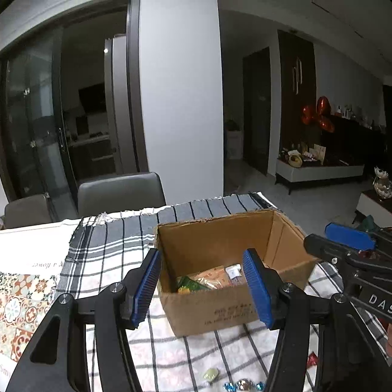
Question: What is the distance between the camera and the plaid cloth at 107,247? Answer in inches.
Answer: About 19.0 in

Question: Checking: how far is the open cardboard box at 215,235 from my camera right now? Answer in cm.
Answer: About 34.0 cm

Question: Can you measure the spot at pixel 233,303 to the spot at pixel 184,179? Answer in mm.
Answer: About 1305 mm

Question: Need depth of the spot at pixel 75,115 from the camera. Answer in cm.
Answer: About 279.8 cm

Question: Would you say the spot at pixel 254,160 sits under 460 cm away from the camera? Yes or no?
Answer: Yes

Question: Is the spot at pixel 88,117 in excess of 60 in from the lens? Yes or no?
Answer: Yes

